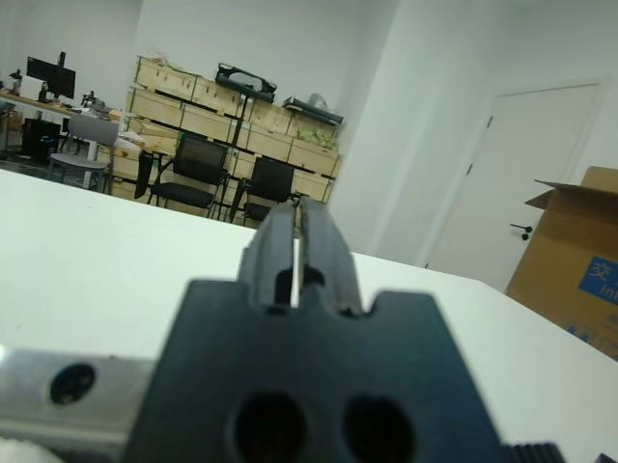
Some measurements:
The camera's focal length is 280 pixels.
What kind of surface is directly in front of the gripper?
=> A plain white tabletop
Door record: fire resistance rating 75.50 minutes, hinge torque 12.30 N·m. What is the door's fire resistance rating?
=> The door's fire resistance rating is 75.50 minutes.
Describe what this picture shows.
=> A gripper points across a white table with an open cardboard box on the right, while chairs, a desk with a monitor, stacked boxes and a white door are visible in the room behind.
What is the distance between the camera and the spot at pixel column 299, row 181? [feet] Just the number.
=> 9.4
